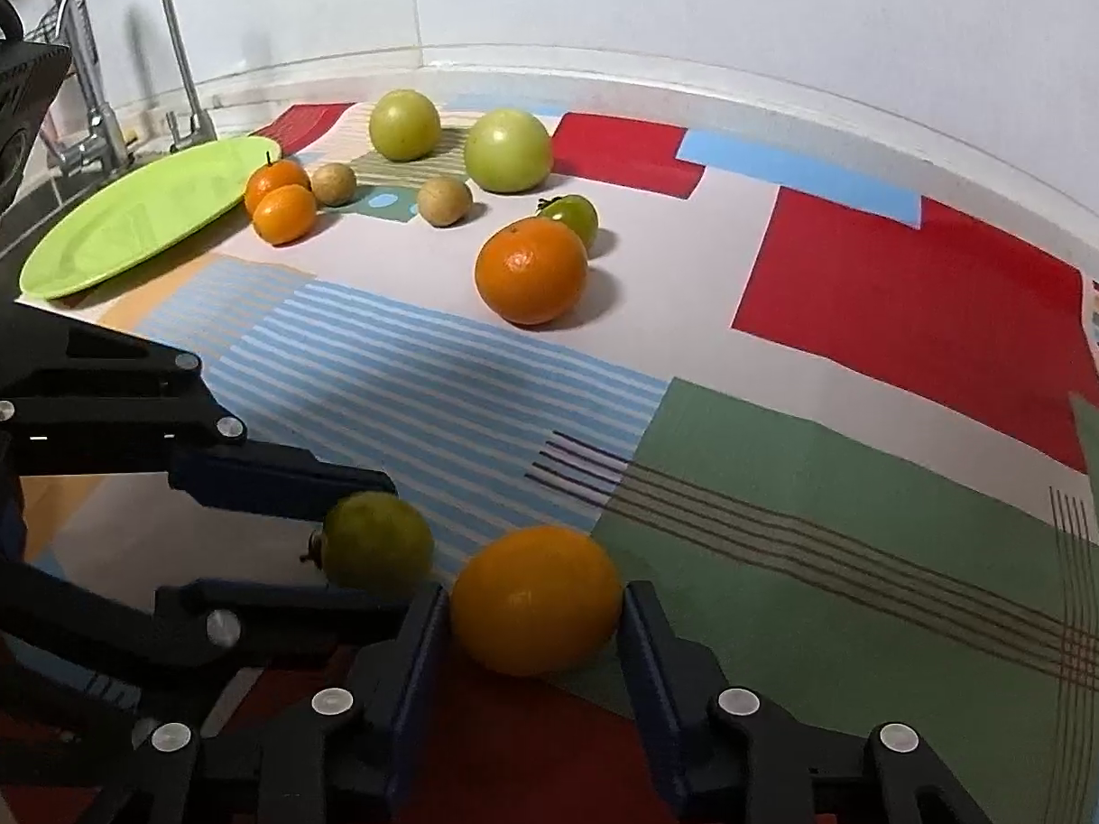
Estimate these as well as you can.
Q: The big orange at <531, 271>: how wide? Roughly is fine.
A: 4cm
Q: closer to camera: the sink tap at <109, 134> or the lime-green plate at <138, 215>?
A: the lime-green plate
